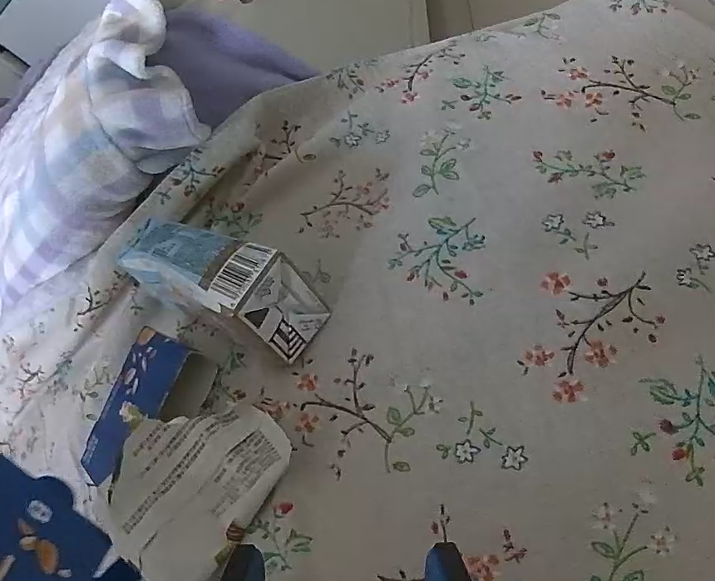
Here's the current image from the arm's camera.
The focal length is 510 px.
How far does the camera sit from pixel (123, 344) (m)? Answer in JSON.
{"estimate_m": 0.300}
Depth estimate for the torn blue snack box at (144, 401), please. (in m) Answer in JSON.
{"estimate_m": 0.241}
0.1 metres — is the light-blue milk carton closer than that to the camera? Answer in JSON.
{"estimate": false}
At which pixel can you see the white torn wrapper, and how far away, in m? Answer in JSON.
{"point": [202, 484], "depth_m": 0.214}
